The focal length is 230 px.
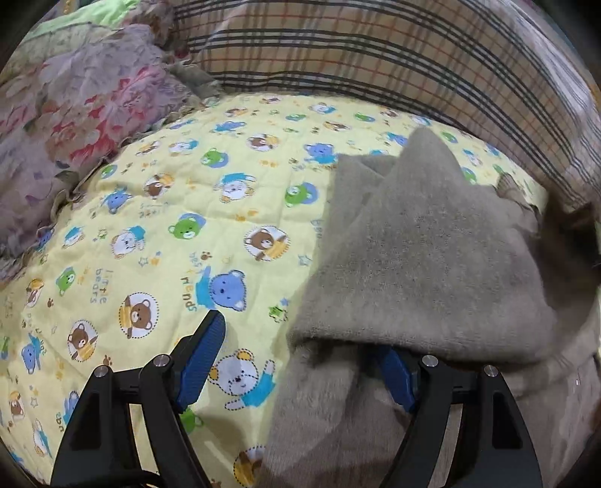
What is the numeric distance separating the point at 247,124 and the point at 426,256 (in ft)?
0.773

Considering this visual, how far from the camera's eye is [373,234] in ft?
0.333

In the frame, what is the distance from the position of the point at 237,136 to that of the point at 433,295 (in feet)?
0.743

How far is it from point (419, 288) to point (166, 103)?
1.197ft

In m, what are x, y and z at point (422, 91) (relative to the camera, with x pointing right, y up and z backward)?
(0.191, 0.243, -0.249)

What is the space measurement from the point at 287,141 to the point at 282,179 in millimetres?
56

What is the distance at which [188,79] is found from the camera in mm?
264

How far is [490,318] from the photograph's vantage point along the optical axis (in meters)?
0.072

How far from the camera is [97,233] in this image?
0.147 meters

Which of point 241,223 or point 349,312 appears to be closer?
point 349,312

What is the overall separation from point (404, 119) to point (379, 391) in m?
0.321

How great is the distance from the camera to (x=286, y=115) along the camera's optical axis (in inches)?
9.84

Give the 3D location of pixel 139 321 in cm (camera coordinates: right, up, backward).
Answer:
(-9.5, -4.3, -11.3)

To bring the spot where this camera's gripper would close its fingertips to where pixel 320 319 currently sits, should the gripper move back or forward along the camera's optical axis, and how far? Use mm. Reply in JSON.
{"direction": "back", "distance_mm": 36}

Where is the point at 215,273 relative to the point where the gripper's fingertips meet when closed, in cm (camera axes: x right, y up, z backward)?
(-5.1, 2.1, -0.9)

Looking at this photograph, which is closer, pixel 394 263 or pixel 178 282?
pixel 394 263

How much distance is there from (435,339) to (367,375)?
0.118 ft

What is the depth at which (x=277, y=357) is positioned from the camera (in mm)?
114

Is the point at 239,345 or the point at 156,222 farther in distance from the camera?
the point at 156,222

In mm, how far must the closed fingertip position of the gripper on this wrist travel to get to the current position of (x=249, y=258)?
46

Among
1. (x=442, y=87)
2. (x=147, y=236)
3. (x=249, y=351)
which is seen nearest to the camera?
(x=249, y=351)

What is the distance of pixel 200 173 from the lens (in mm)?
187

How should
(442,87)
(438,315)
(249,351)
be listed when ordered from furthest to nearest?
(442,87)
(249,351)
(438,315)

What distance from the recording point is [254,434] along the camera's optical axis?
0.284 ft

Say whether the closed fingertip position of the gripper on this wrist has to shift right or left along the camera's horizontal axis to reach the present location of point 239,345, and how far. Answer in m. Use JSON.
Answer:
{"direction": "left", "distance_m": 0.030}

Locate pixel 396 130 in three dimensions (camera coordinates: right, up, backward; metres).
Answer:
(0.125, 0.151, -0.241)

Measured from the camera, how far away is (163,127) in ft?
0.769
